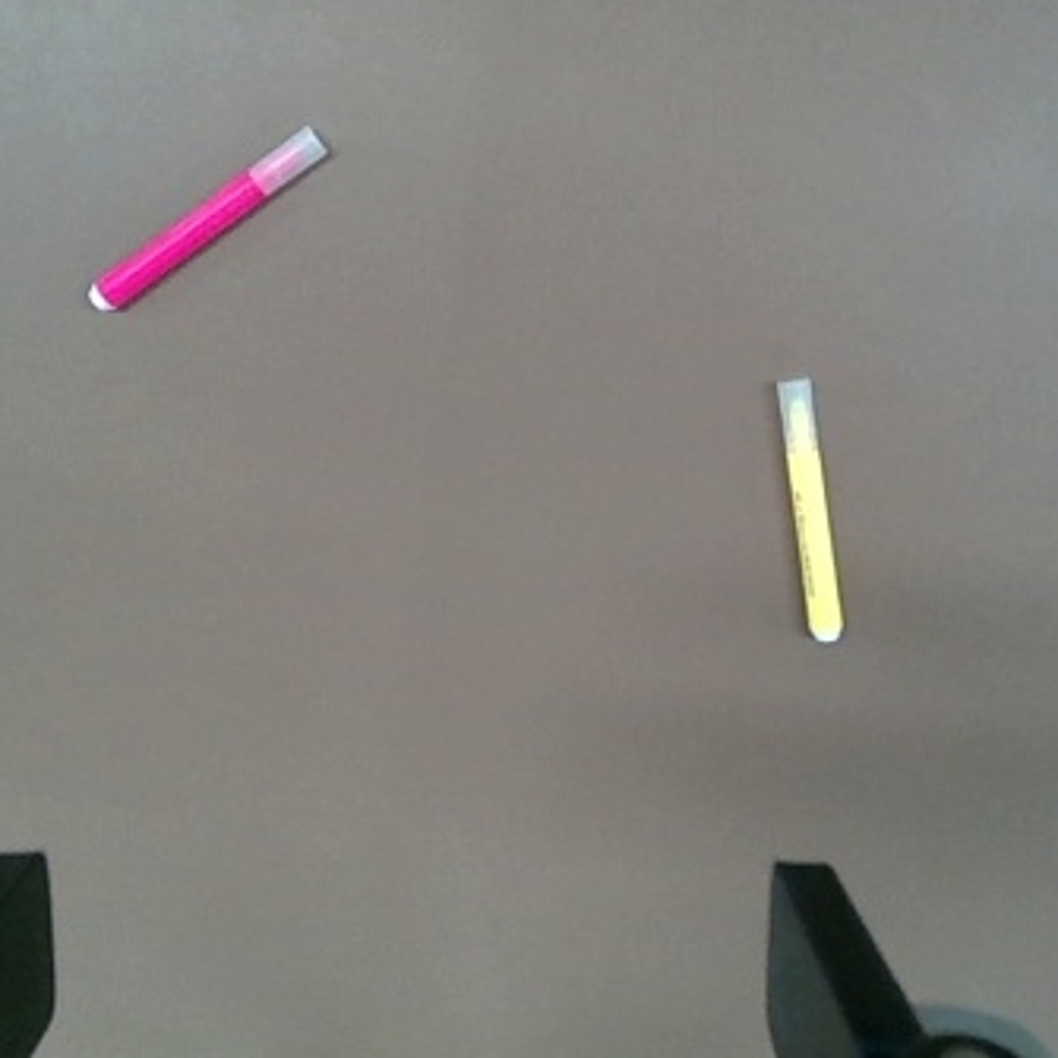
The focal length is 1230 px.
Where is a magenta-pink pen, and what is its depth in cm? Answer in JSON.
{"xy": [301, 153], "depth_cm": 57.8}
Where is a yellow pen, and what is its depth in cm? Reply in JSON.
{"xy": [794, 393], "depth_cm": 59.6}
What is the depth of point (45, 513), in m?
0.611
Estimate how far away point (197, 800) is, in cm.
63.7
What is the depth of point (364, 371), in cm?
59.9
